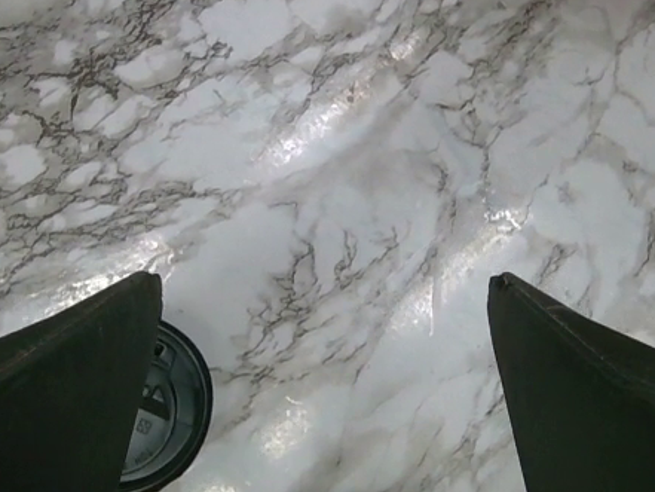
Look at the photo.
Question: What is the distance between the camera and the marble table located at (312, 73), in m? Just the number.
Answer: 0.366

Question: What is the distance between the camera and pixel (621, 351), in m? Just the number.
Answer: 0.092

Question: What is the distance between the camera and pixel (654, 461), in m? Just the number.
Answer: 0.071

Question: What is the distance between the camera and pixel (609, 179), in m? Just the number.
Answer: 0.414

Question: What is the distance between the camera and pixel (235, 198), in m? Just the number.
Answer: 0.350

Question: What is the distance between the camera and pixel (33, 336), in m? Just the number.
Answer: 0.103

